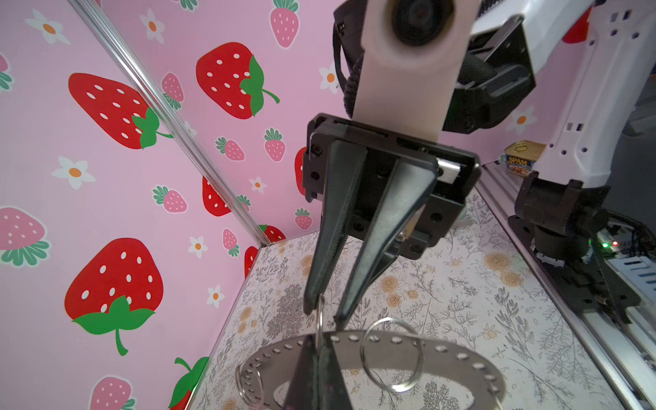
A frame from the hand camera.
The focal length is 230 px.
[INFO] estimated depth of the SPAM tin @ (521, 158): 0.530 metres
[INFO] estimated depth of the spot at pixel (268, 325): 0.580 metres
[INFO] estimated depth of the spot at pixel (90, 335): 0.432 metres
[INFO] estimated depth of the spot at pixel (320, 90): 0.580 metres
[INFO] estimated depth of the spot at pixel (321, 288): 0.099 metres
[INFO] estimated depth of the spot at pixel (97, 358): 0.433 metres
